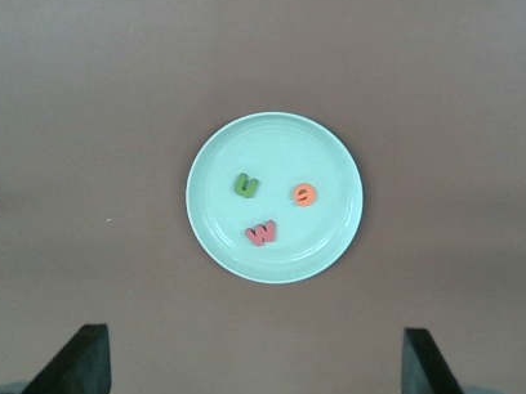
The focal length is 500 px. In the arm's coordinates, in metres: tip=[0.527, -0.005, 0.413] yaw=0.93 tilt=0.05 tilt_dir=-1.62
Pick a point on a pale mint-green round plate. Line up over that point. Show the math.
Pale mint-green round plate: at (285, 150)
Going straight down, the gripper lands at: (296, 158)
Error right in the image: about -0.012 m
Error up in the image: about 0.010 m
Image right, in the arm's axes = (cos(yaw), sin(yaw)) = (cos(0.93), sin(0.93)) = (0.598, 0.802)
Image up, in the arm's axes = (-sin(yaw), cos(yaw)) = (-0.802, 0.598)
Move = error right * image right + error up * image up = -0.012 * (0.598, 0.802) + 0.010 * (-0.802, 0.598) = (-0.015, -0.004) m
Target = tip + move = (0.527, -0.005) + (-0.015, -0.004) = (0.512, -0.009) m
Distance to move = sqrt((-0.015)^2 + (-0.004)^2) = 0.016 m
Lined up before the move (within 0.02 m)? 0.016 < 0.02, so yes
